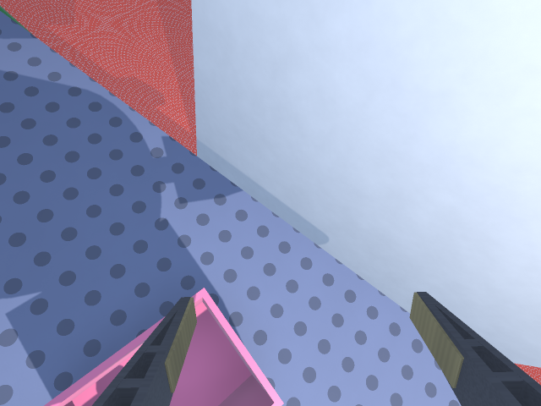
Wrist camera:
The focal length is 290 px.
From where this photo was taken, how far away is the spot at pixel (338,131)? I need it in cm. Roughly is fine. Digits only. 53
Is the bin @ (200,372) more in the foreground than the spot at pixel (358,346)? Yes
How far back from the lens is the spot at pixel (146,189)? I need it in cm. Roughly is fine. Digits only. 24
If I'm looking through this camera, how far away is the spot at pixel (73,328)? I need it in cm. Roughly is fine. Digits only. 20
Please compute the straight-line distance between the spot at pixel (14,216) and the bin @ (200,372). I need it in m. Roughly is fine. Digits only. 0.18
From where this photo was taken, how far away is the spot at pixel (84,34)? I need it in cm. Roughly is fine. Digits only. 116
